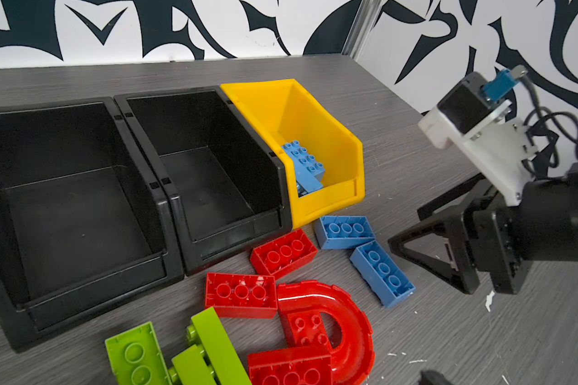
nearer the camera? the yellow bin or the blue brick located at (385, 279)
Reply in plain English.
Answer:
Measured from the camera, the closer of the yellow bin and the blue brick located at (385, 279) is the blue brick.
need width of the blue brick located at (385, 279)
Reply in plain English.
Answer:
Measured across, the blue brick located at (385, 279) comes to 3.7 cm.
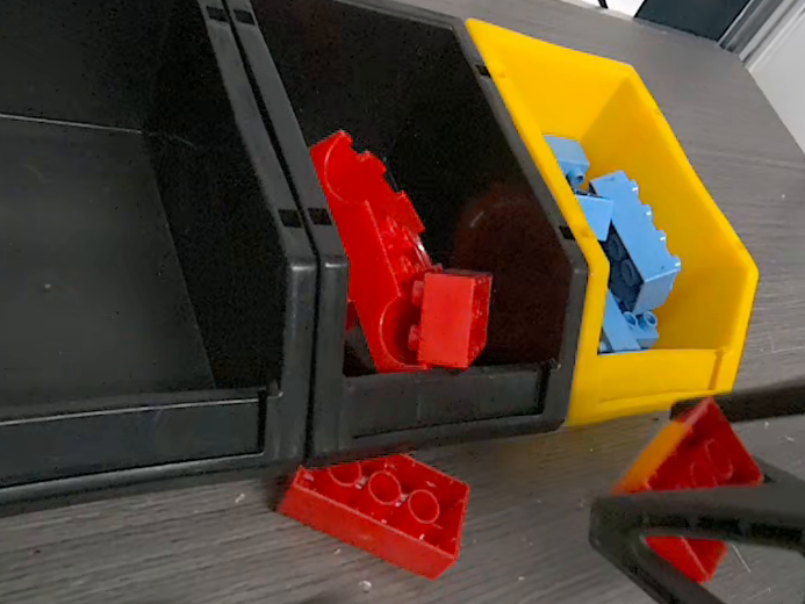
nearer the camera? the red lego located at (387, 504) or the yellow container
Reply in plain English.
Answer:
Measured from the camera, the closer of the red lego located at (387, 504) and the yellow container is the red lego.
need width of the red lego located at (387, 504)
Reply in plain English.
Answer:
Measured across, the red lego located at (387, 504) comes to 3.5 cm.
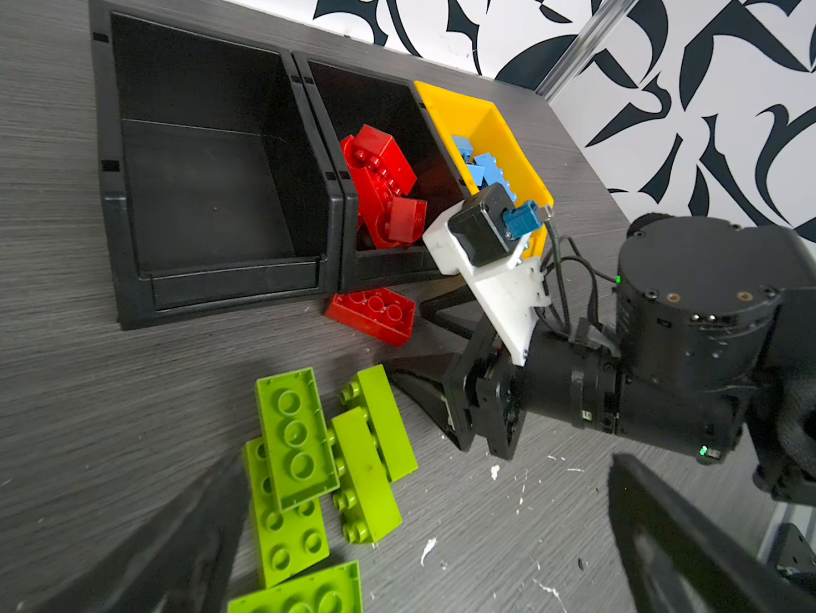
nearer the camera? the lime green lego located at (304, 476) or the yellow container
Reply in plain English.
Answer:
Measured from the camera, the closer of the lime green lego located at (304, 476) and the yellow container is the lime green lego.
